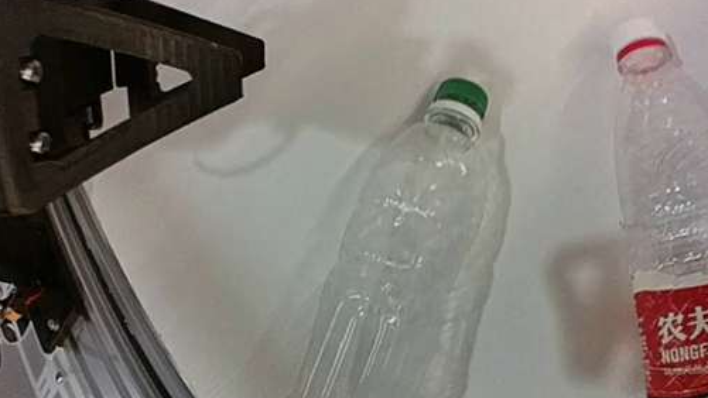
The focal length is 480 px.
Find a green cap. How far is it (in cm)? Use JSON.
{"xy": [461, 91], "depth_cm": 25.6}
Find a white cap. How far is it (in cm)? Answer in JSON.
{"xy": [633, 30], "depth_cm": 22.1}
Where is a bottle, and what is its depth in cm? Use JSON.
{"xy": [700, 273], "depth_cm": 17.4}
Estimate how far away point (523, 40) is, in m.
0.29
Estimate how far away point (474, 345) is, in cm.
24.9
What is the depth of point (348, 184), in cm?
29.6
